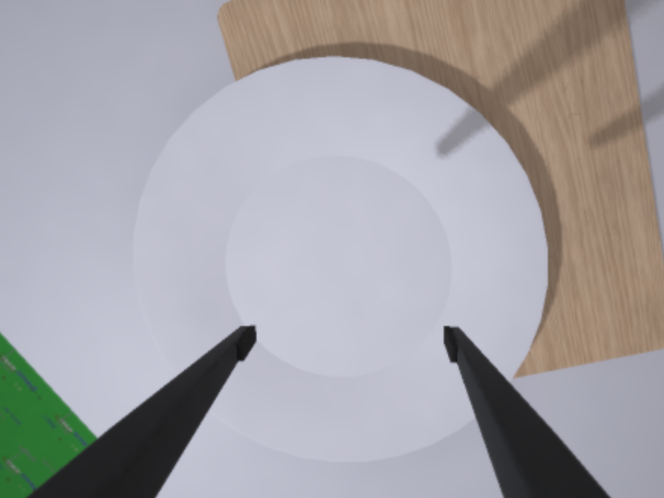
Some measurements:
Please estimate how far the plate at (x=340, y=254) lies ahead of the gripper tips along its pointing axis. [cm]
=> Roughly 11.5 centimeters.
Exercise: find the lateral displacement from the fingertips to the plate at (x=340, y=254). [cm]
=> Left by 1.3 centimeters.
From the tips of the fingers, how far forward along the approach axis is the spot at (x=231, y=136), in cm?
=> Roughly 11.0 centimeters.
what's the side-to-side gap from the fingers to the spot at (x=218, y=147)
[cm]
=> Left by 8.4 centimeters.
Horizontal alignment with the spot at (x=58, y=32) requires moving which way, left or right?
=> Left.
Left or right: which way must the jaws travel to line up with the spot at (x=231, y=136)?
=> Left.
